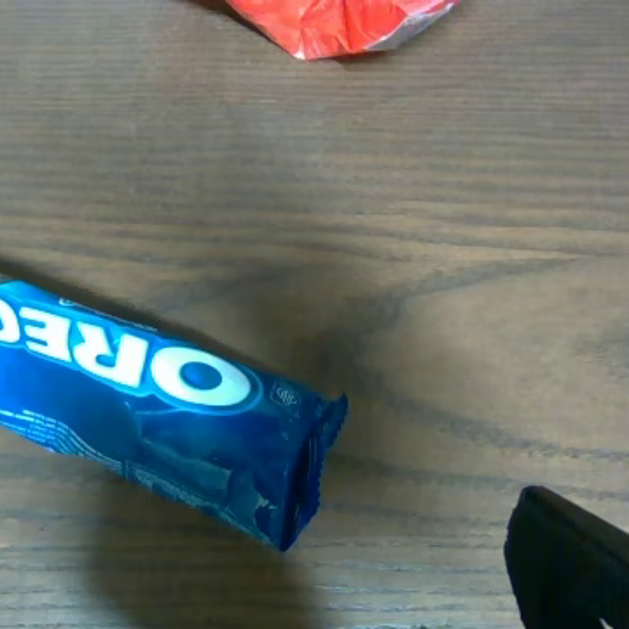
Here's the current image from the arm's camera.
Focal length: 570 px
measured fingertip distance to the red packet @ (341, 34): 8.2 inches.
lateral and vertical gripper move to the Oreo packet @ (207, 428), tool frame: Left: 0.4 inches, then down: 1.0 inches.
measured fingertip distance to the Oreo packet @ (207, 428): 2.5 inches.
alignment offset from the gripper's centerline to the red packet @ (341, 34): Right: 1.6 inches, then up: 2.9 inches.
